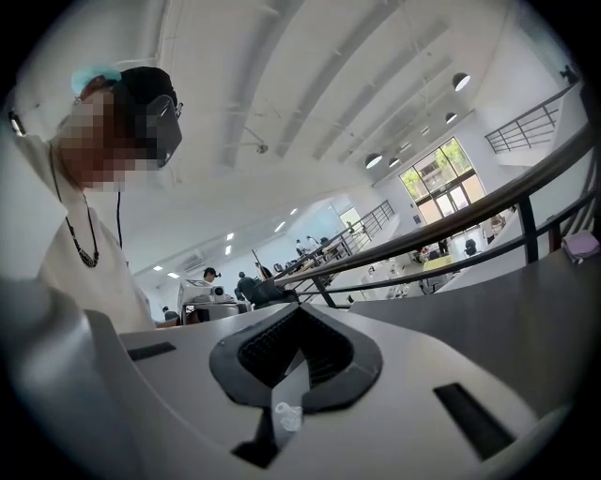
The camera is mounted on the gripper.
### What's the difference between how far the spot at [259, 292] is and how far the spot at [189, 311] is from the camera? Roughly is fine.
0.86 m

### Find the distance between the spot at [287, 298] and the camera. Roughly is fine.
0.99 m

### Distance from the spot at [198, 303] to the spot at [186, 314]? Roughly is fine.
0.03 m

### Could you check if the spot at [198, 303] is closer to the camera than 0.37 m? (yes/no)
yes

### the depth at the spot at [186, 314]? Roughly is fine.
0.19 m

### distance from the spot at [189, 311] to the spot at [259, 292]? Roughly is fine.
0.91 m

